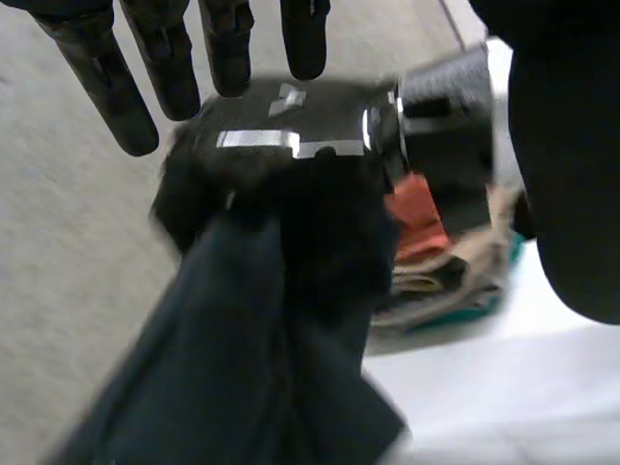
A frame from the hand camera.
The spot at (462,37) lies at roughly 95 in from the camera.
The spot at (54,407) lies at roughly 23 in from the camera.
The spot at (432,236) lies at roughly 21 in from the camera.
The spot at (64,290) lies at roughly 25 in from the camera.
